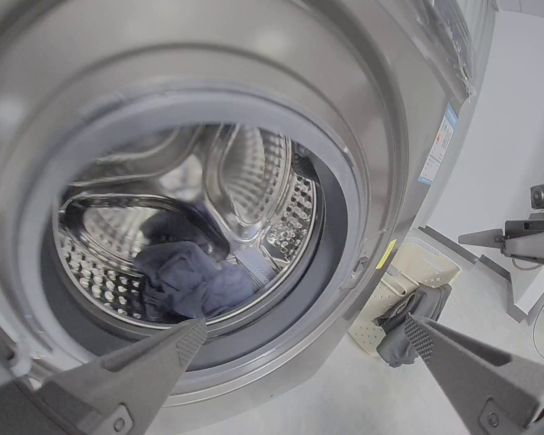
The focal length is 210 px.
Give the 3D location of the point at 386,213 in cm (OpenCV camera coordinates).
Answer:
(14.6, -0.5, 24.6)

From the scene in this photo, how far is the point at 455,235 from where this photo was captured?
69.78 inches

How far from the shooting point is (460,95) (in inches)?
7.53

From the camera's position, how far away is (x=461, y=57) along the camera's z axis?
0.143 metres

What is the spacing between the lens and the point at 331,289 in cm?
26.8

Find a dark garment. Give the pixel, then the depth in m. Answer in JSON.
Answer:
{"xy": [401, 314], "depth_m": 0.474}

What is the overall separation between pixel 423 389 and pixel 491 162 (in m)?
2.209

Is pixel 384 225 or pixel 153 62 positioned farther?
pixel 384 225

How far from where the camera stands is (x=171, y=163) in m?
0.377

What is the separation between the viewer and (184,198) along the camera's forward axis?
42.5 centimetres

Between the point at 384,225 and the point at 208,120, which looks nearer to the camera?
the point at 208,120

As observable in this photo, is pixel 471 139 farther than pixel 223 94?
Yes

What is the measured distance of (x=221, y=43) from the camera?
90mm

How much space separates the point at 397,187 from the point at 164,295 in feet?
1.338

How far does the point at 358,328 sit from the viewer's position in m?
0.650

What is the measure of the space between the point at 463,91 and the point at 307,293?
364 mm

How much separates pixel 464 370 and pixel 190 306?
14.48 inches

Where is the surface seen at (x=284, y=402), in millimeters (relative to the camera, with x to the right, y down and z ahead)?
(18, 489, 453)

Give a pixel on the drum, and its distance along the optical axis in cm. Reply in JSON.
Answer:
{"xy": [188, 228], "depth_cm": 46.6}
